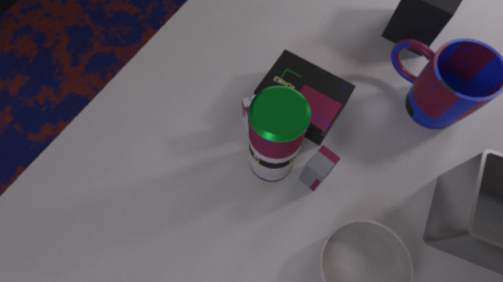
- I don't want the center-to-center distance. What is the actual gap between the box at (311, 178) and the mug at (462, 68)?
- 12.6 cm
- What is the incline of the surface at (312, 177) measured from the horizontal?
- 89 deg
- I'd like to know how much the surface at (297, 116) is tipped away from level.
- 0 deg
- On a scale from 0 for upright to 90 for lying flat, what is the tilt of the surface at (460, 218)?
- 0 deg
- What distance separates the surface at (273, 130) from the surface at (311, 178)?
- 11.2 cm
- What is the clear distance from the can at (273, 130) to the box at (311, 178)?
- 1.2 cm
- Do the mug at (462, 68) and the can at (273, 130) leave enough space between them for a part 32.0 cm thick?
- no
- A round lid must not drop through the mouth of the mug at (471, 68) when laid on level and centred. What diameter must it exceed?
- 6.9 cm
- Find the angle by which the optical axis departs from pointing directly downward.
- 22 deg
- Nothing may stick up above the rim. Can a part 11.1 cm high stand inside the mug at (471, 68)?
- no
